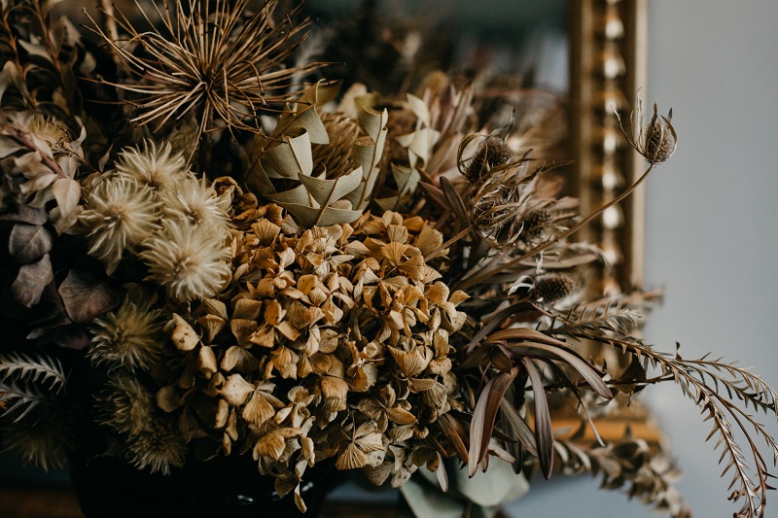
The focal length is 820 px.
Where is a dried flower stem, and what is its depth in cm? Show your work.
Position in the image: (556, 237)
Opposite edges: (457, 288), (654, 165)
Apparent size = √((654 - 457)² + (288 - 165)²) = 232 px
Physical size ≈ 15.4 cm
Distance = focal length · physical size / apparent size = 820 · 15.4 / 232 = 54.4 cm
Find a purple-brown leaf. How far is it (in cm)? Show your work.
Position in the image: (541, 420)
Opposite edges: (531, 360), (549, 477)
Apparent size = √((549 - 531)² + (477 - 360)²) = 118 px
Physical size ≈ 7.1 cm
Distance = focal length · physical size / apparent size = 820 · 7.1 / 118 = 49.3 cm
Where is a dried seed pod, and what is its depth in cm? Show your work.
Position in the image: (653, 136)
Opposite edges: (638, 100), (668, 158)
Apparent size = √((668 - 638)² + (158 - 100)²) = 65 px
Physical size ≈ 3.9 cm
Distance = focal length · physical size / apparent size = 820 · 3.9 / 65 = 49.2 cm
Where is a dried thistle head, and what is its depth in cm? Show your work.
Position in the image: (502, 205)
Opposite edges: (489, 245), (521, 162)
Apparent size = √((521 - 489)² + (245 - 162)²) = 89 px
Physical size ≈ 5.4 cm
Distance = focal length · physical size / apparent size = 820 · 5.4 / 89 = 49.8 cm
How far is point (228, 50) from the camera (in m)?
0.532
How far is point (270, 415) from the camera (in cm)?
46.1
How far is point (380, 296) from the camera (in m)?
0.484
